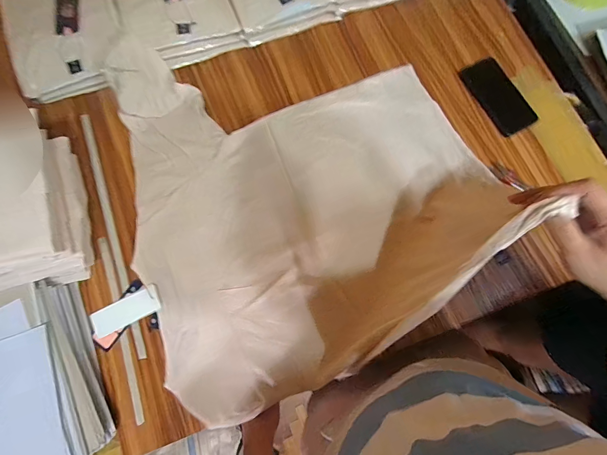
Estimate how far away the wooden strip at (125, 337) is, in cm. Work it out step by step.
Opposite edges: (102, 237), (141, 424)
Actual span across the line of sight: about 32.5 cm
Span in pixels = sqrt((141 - 102)^2 + (424 - 237)^2) = 191 px
Focal length: about 320 px
Depth = focal length * actual span / span in pixels = 320 * 32.5 / 191 = 54.5 cm
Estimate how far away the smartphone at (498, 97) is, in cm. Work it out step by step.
Opposite edges: (471, 64), (522, 130)
Actual span across the line of sight: about 16.8 cm
Span in pixels = sqrt((522 - 471)^2 + (130 - 64)^2) = 83 px
Depth = focal length * actual span / span in pixels = 320 * 16.8 / 83 = 64.8 cm
